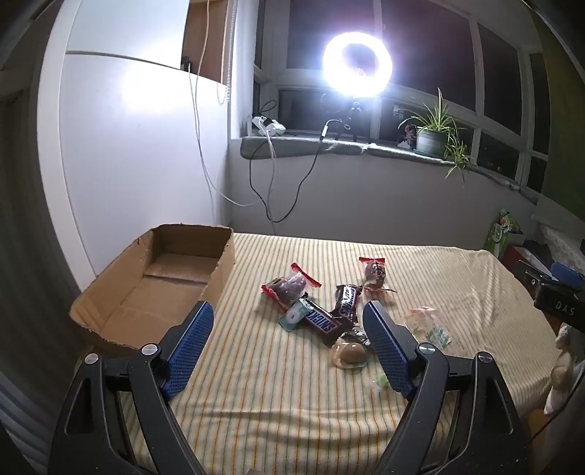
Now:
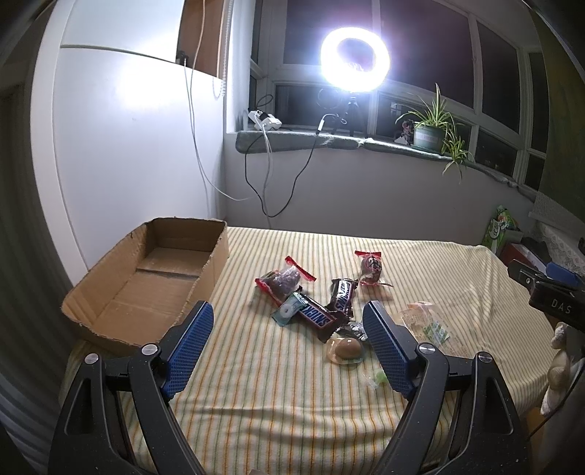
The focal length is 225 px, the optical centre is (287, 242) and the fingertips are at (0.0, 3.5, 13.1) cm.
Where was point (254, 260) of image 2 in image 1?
[260, 266]
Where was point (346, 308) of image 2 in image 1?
[351, 314]
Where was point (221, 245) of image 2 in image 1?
[228, 252]
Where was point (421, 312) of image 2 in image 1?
[423, 317]
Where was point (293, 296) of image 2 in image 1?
[298, 303]
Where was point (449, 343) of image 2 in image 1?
[451, 347]
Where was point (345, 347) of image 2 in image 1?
[350, 351]
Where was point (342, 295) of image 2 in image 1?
[347, 301]
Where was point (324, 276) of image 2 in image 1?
[329, 282]
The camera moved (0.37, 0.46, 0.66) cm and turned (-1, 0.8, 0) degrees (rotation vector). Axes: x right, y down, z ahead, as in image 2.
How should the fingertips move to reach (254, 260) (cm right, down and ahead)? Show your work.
In image 1: (260, 266)
Lens distortion: small
With the camera's turn undone = (260, 266) rotated by (1, -0.8, 0) degrees = (257, 262)
Parallax in x = 257 - 254 = 3 px, too small to triangulate
Depth by eye ≈ 38.1 cm
Right of the camera = (x - centre x) * depth / focal length = (254 - 287) * 38.1 / 225 = -5.6 cm
Down from the camera = (y - centre y) * depth / focal length = (260 - 242) * 38.1 / 225 = 3.0 cm
Offset = (right, down, depth) - fingertips = (-5.6, 3.0, 38.1) - (0.0, 3.5, 13.1) = (-5.6, -0.5, 25.0) cm
Would the fingertips close on that exact spot? no
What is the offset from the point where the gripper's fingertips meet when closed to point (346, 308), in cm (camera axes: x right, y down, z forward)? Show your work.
In image 1: (351, 314)
Lens distortion: small
With the camera's turn undone = (351, 314) rotated by (1, -0.8, 0) degrees = (347, 309)
Parallax in x = 347 - 346 = 1 px, too small to triangulate
Depth by eye ≈ 27.3 cm
Right of the camera ≈ 7.5 cm
Down from the camera ≈ 8.5 cm
Offset = (right, down, depth) - fingertips = (7.5, 8.5, 27.3) - (0.0, 3.5, 13.1) = (7.5, 5.0, 14.2) cm
Would the fingertips close on that exact spot? no
